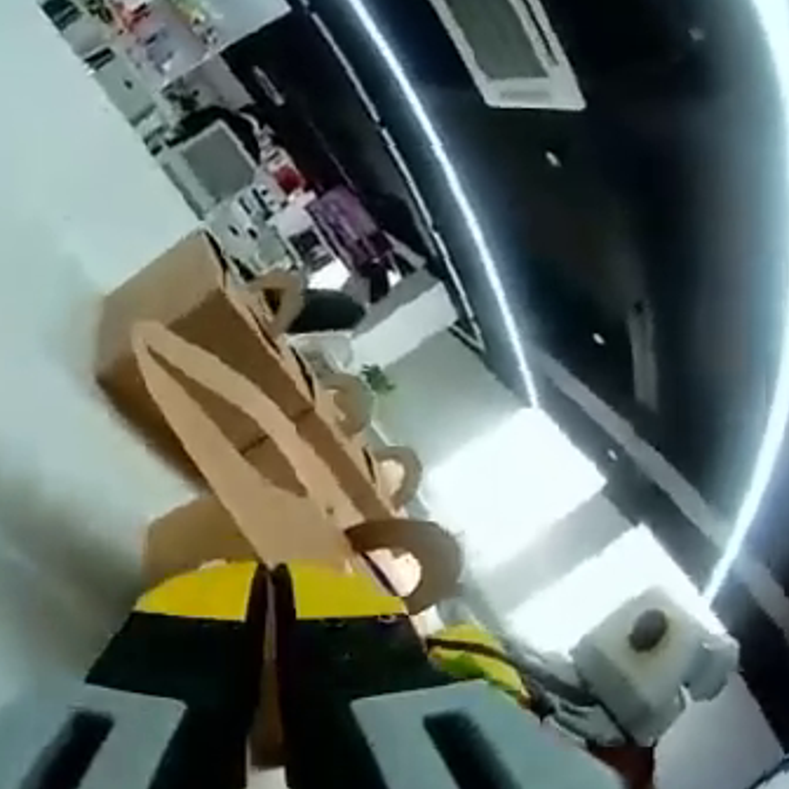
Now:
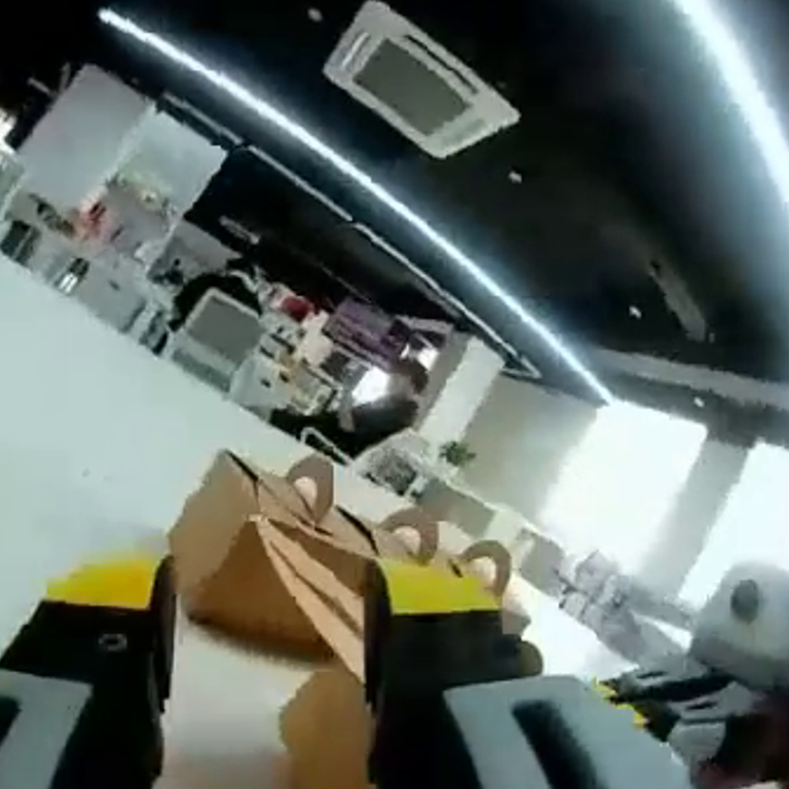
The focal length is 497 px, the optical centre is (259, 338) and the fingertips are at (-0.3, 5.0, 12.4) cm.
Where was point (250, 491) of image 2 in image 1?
[218, 273]
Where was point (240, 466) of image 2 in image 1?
[215, 249]
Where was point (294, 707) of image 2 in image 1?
[162, 529]
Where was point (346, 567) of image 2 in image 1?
[283, 389]
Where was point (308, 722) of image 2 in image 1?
[171, 552]
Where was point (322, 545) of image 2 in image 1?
[269, 359]
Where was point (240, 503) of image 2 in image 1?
[202, 282]
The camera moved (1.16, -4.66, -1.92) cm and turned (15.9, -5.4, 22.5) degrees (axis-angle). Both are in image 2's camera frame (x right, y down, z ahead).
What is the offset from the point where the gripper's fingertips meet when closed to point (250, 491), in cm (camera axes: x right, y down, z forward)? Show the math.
Match in image 1: (218, 273)
Lens distortion: too large to triangulate
Depth ~ 28.3 cm
Right of the camera ~ -0.6 cm
Down from the camera ~ 9.1 cm
From the fingertips = (right, down, depth) - fingertips = (-0.6, 9.1, 28.3) - (-0.3, 5.0, 12.4) = (-0.3, 4.1, 15.9) cm
Between the fingers? no
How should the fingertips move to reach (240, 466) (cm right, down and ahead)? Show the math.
Match in image 1: (215, 249)
Lens distortion: small
Without the rotation = (215, 249) rotated by (-15.9, 5.4, -22.5) degrees = (258, 399)
Parallax in y = 399 - 466 = -67 px
Pixels from centre = 399 - 338 = 61 px
Depth = (focal length * move down - pixels from centre * move ahead) / parallax = (497 * (-4.66) - 61 * (-1.92)) / (-67) = (-2316.02 - (-117.12)) / (-67) = -2198.9 / (-67) = 32.8 cm
Right of the camera ~ -1.3 cm
Down from the camera ~ 8.6 cm
From the fingertips = (right, down, depth) - fingertips = (-1.3, 8.6, 32.8) - (-0.3, 5.0, 12.4) = (-1.0, 3.6, 20.4) cm
Between the fingers? no
